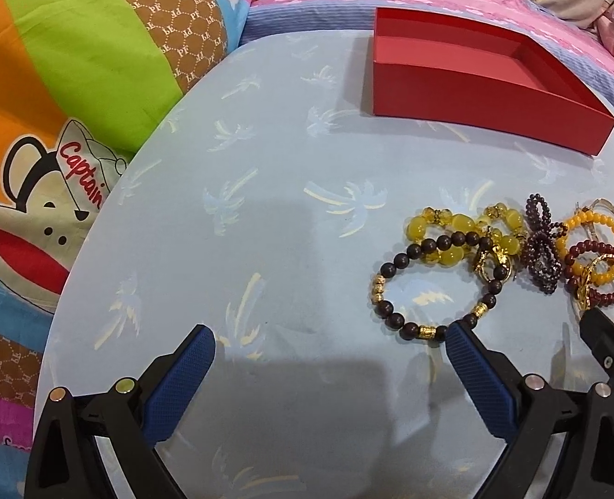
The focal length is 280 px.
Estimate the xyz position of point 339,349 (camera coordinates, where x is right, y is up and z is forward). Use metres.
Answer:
(0.015, -0.047, 0.126)

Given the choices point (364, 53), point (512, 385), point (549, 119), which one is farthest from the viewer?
point (364, 53)

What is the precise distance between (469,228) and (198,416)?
0.17 meters

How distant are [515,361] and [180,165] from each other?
26.4 centimetres

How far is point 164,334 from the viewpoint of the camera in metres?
0.14

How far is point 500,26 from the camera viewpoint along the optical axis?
0.29 m

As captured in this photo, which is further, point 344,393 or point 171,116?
point 171,116

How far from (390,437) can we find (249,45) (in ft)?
1.63

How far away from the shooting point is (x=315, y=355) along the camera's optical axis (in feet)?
0.41

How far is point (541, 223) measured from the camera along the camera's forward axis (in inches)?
5.03

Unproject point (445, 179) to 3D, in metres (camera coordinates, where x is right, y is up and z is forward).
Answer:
(0.091, 0.046, 0.166)

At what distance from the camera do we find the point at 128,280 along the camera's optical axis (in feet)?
0.53

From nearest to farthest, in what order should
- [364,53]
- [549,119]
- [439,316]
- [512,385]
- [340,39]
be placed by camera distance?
1. [512,385]
2. [439,316]
3. [549,119]
4. [364,53]
5. [340,39]

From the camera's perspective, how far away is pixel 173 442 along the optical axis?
10.9 cm

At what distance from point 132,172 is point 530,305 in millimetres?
318

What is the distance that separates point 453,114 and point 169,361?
0.24m

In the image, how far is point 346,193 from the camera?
6.72 inches

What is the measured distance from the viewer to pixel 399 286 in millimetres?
137

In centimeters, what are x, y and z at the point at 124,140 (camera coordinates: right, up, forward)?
(-20.3, 11.7, 24.9)

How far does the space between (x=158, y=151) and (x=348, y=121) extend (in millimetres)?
175

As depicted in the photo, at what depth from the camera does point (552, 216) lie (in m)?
0.14

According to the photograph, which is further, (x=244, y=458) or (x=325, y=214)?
(x=325, y=214)

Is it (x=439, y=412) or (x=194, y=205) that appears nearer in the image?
(x=439, y=412)
